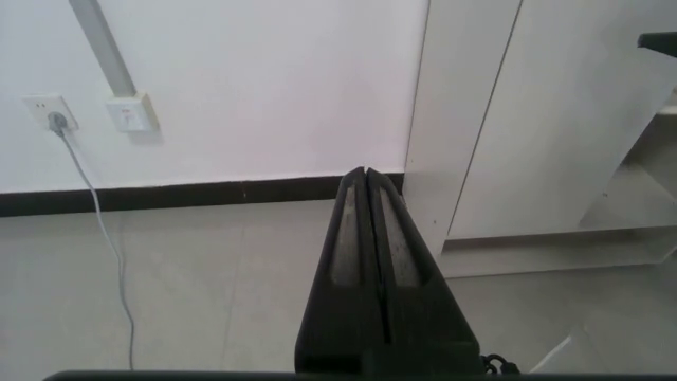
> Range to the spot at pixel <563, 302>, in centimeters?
55.7 centimeters
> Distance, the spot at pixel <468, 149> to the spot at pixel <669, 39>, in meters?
0.188 meters
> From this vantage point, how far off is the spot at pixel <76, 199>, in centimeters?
62.5 centimeters
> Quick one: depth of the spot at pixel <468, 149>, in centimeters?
39.4 centimeters
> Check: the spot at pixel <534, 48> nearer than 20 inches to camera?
yes
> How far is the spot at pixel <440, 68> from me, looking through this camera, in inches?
17.5 inches
